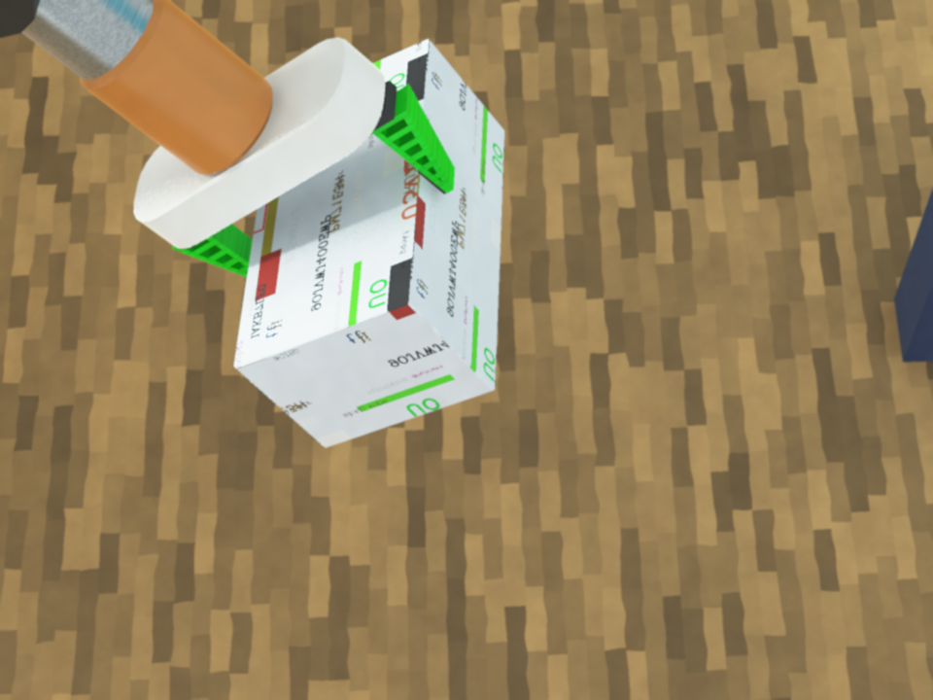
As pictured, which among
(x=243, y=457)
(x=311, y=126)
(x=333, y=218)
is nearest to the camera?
(x=311, y=126)

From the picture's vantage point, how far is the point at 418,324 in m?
0.789

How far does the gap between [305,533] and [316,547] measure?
0.021 meters

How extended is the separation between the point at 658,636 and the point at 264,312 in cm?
122.6

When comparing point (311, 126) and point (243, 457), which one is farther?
point (243, 457)

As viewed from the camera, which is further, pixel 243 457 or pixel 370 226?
pixel 243 457

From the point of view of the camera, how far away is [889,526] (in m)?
2.021

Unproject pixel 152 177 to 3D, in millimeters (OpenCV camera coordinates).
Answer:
(-139, -76, 846)

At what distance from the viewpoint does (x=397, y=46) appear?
7.606 ft

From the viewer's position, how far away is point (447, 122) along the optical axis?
866 mm

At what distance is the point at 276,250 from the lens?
84.8cm

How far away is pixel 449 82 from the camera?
882 millimetres

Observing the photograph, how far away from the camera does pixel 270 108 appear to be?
800 mm

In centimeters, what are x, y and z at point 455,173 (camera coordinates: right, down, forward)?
(-0.5, -7.9, 85.6)

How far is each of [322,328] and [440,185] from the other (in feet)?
0.277

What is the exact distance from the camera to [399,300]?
0.782m

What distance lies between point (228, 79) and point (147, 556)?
1318mm

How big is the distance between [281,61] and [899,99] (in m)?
0.739

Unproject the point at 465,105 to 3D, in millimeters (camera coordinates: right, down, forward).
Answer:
(-1, -114, 889)

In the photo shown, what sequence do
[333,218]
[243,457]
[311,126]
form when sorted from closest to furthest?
1. [311,126]
2. [333,218]
3. [243,457]

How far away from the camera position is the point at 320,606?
2.005m

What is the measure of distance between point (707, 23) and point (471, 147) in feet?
4.903
